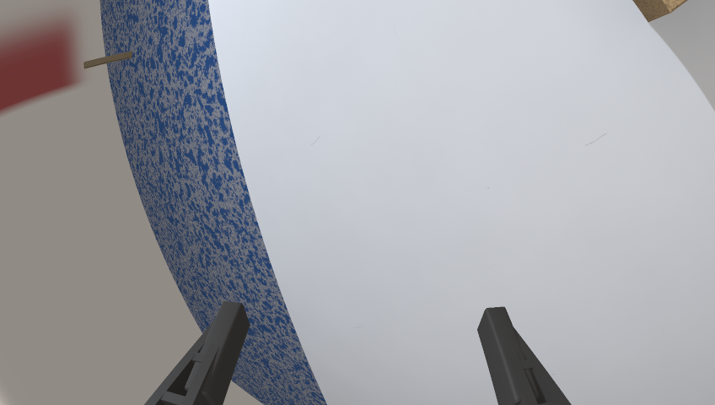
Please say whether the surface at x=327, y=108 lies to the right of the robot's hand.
no

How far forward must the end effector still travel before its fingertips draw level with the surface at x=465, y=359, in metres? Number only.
0.076

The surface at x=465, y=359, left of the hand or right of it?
right

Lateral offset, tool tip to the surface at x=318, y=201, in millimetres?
left by 37

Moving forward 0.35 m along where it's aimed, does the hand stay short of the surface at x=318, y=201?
no

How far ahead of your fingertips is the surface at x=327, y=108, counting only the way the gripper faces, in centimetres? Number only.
14.2

